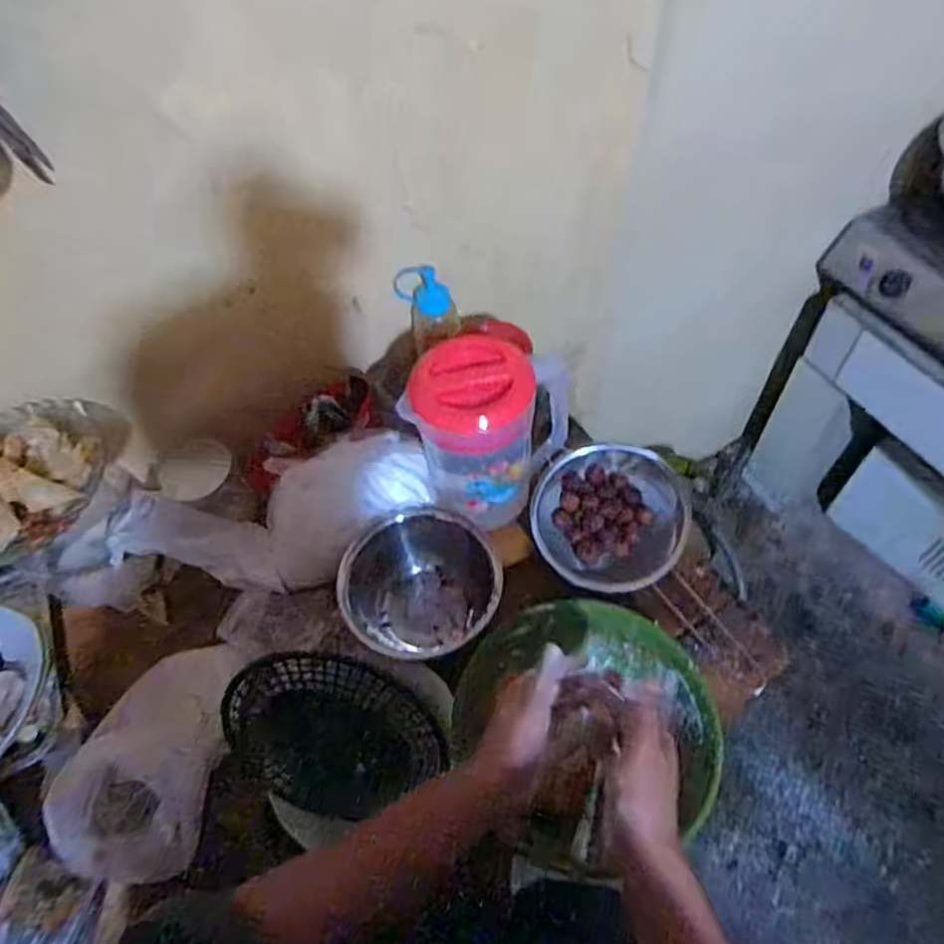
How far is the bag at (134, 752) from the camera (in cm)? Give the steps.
Edge pixels: (191, 649), (119, 884)
Actual span ~ 25.1 cm
Apparent span = sqrt((191 - 119)**2 + (884 - 649)**2) = 246 px
Focal length ~ 660 px
Distance from the camera = focal length * actual span / apparent span = 660 * 25.1 / 246 = 67.3 cm
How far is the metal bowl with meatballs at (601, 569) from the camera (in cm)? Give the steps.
Edge pixels: (529, 519), (692, 519)
Actual span ~ 18.7 cm
Apparent span = 692 - 529 = 163 px
Distance from the camera = focal length * actual span / apparent span = 660 * 18.7 / 163 = 75.7 cm
